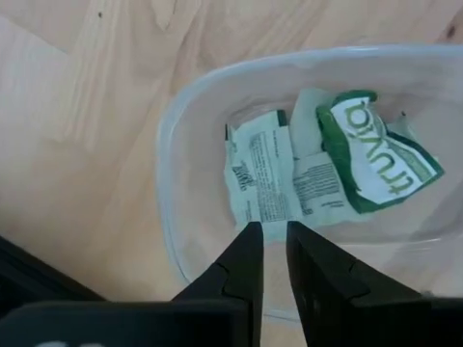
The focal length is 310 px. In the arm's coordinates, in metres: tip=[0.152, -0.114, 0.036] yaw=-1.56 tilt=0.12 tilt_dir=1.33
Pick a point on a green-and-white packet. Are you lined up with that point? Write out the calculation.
Green-and-white packet: at (387, 168)
Spot straight below the gripper: (274, 196)
Offset right in the picture ≈ 0.043 m
Offset up in the picture ≈ 0.018 m
Picture right, in the arm's axes = (cos(yaw), sin(yaw)) = (cos(-1.56), sin(-1.56)) = (0.011, -1.000)
Picture up, in the arm's axes = (-sin(yaw), cos(yaw)) = (1.000, 0.011)
Move = offset right × picture right + offset up × picture up = 0.043 × (0.011, -1.000) + 0.018 × (1.000, 0.011) = (0.018, -0.043) m
New position = tip + move = (0.152, -0.114) + (0.018, -0.043) = (0.170, -0.157) m
Length of the move = √(0.018² + (-0.043)²) = 0.047 m
Lined up (within 0.02 m)? 0.047 ≥ 0.02, so no
